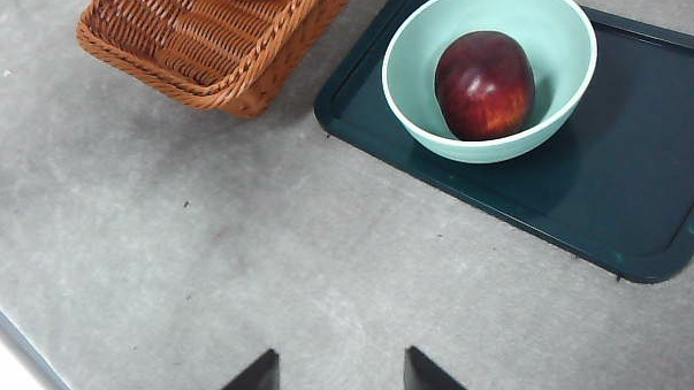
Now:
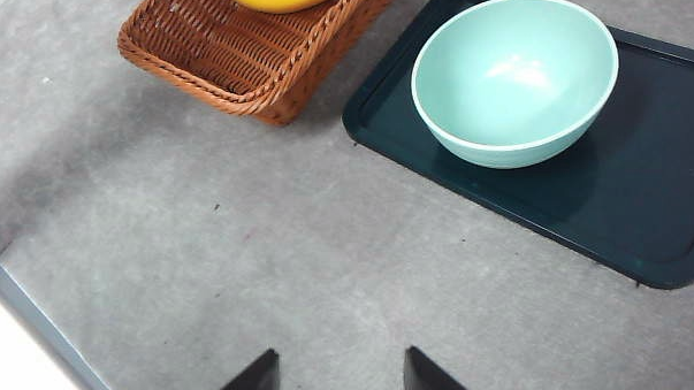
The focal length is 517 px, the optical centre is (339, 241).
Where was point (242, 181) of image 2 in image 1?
[212, 177]
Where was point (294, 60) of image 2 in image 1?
[259, 49]
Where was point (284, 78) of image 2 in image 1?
[250, 68]
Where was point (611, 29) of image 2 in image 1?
[590, 11]
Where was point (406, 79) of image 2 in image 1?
[378, 69]
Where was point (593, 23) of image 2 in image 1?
[569, 7]
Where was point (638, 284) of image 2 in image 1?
[618, 279]
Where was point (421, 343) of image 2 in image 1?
[400, 343]
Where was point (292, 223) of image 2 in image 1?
[265, 221]
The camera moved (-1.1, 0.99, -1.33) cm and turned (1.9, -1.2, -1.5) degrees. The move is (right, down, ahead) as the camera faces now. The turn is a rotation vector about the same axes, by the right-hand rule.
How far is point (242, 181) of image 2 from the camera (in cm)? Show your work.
Same point in image 1: (212, 177)
Lens distortion: small
Without the rotation = (212, 177) rotated by (-1.9, 1.2, 1.5) degrees = (225, 191)
Parallax in x = 225 − 242 = -17 px
Pixels from centre = 225 − 339 = -114 px
Depth = (focal length × move right − pixels from centre × move ahead) / parallax = (517 × (-1.1) − (-114) × (-1.33)) / (-17) = (-568.7 − 151.62) / (-17) = -720.32 / (-17) = 42.4 cm
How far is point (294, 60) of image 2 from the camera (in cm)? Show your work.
Same point in image 1: (259, 49)
Lens distortion: small
Without the rotation = (259, 49) rotated by (-1.9, 1.2, 1.5) degrees = (276, 67)
Parallax in x = 276 − 294 = -18 px
Pixels from centre = 276 − 339 = -63 px
Depth = (focal length × move right − pixels from centre × move ahead) / parallax = (517 × (-1.1) − (-63) × (-1.33)) / (-18) = (-568.7 − 83.79) / (-18) = -652.49 / (-18) = 36.2 cm
